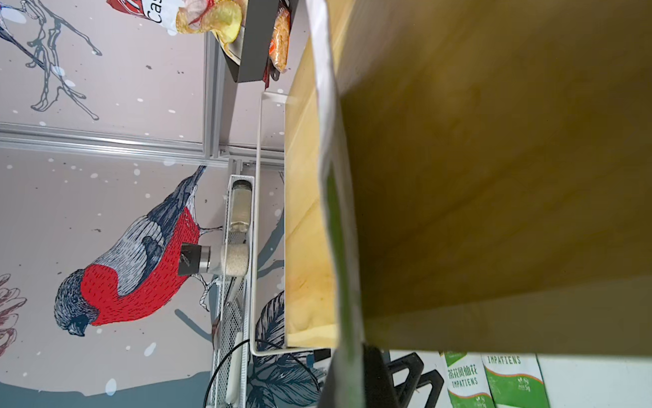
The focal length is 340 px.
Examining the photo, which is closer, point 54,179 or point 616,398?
point 616,398

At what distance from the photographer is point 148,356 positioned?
0.721 meters

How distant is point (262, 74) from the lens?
18.28 inches

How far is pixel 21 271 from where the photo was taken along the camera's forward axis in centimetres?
70.7

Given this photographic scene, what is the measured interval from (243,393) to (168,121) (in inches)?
21.69

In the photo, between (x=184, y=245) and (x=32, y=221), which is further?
(x=32, y=221)

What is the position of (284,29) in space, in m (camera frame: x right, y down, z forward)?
(-0.049, -0.200, 0.401)

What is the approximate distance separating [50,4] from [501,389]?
2.803ft

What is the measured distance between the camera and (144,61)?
640 mm

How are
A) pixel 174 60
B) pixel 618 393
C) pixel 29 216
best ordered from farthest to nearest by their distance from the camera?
1. pixel 29 216
2. pixel 174 60
3. pixel 618 393

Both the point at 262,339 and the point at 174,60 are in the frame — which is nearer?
the point at 174,60

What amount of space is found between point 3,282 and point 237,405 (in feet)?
1.598

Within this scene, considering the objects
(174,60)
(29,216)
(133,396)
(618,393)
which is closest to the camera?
(618,393)

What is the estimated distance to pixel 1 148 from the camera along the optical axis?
76.1cm

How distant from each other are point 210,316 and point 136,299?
0.489 ft

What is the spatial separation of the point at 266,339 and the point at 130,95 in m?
0.561

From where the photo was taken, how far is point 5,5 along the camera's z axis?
1.735 feet

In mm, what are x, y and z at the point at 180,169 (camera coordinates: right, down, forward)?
(-354, -83, 858)

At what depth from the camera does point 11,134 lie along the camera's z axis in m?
0.758

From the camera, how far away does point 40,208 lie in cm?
74.9

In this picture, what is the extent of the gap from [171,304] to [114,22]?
0.515 m

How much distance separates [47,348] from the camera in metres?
0.683

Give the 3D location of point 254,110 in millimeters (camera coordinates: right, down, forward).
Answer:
(-162, -207, 785)
